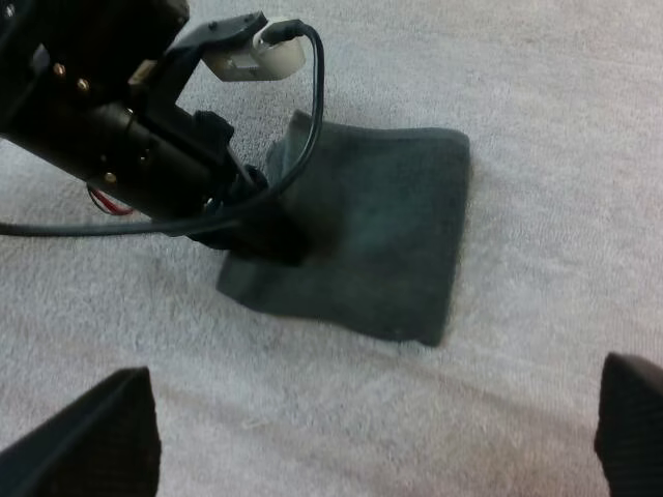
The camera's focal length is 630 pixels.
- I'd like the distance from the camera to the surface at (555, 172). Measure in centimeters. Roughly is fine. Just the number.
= 43
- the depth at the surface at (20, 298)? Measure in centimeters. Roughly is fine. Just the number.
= 46
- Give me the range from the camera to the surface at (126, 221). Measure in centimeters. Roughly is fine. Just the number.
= 47
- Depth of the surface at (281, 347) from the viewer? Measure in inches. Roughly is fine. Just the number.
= 16
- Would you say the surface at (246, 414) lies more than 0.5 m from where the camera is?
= no
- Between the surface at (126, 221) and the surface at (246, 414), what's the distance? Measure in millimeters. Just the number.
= 174
